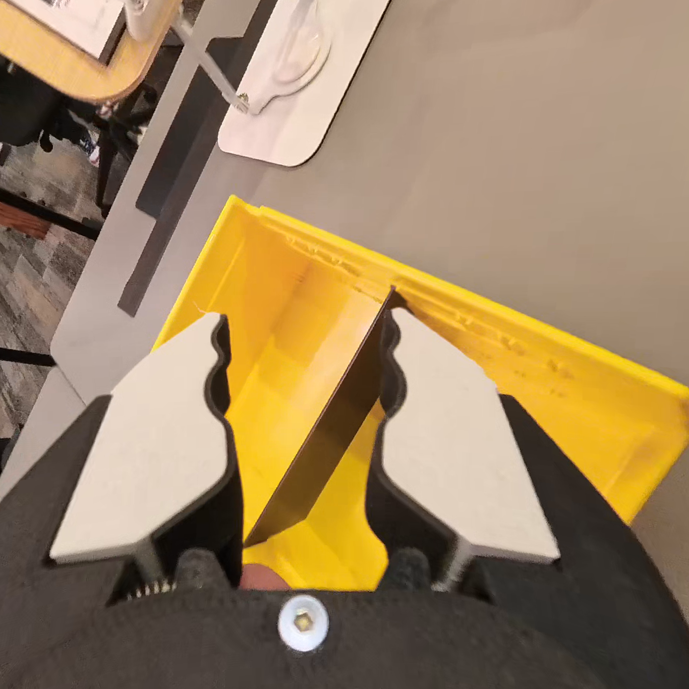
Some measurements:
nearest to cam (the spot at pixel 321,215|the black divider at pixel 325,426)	black divider at pixel 325,426
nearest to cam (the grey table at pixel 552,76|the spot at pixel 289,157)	grey table at pixel 552,76
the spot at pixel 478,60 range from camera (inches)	13.1
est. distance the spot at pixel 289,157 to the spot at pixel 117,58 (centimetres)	17.0
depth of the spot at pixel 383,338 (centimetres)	12.8
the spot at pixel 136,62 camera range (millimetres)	289
